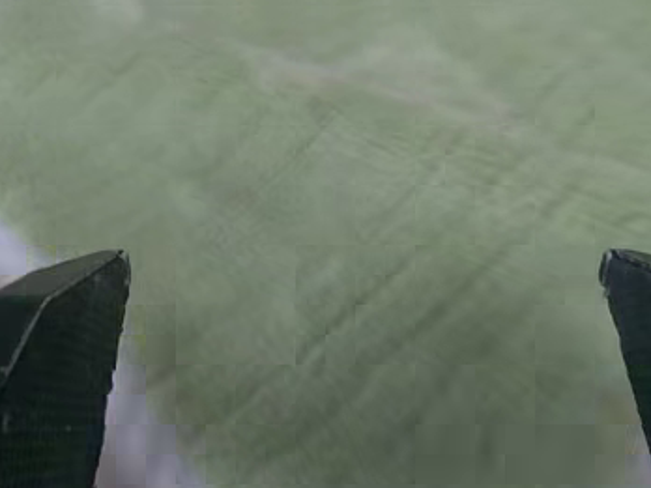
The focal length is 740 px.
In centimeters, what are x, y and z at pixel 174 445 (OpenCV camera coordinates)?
(-2.5, 3.4, 12.2)

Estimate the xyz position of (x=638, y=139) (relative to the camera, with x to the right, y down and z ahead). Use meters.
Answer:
(0.075, -0.025, 0.178)

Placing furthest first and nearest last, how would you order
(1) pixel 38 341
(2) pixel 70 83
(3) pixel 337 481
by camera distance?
(2) pixel 70 83
(3) pixel 337 481
(1) pixel 38 341

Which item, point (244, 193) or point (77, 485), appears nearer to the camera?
point (77, 485)

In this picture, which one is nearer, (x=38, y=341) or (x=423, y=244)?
(x=38, y=341)

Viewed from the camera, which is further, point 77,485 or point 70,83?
point 70,83

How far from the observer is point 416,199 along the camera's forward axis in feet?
0.509

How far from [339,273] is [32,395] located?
82mm

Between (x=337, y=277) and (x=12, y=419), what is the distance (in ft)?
0.281

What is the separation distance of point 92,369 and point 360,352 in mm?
60

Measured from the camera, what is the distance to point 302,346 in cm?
13.5

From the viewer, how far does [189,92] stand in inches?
7.12

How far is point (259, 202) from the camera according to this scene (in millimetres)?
154

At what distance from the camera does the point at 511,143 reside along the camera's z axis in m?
0.170

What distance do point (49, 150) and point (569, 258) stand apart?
11.8cm

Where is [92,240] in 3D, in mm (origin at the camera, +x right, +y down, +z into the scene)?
(-48, -1, 149)

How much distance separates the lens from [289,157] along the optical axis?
0.163 m

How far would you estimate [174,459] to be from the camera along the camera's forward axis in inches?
4.76

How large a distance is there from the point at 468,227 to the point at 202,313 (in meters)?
0.057

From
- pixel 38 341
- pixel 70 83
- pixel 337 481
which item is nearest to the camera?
pixel 38 341

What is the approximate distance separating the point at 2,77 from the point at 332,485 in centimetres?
13.5

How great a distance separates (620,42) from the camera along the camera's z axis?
20.4 cm

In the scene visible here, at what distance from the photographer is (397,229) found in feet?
0.494
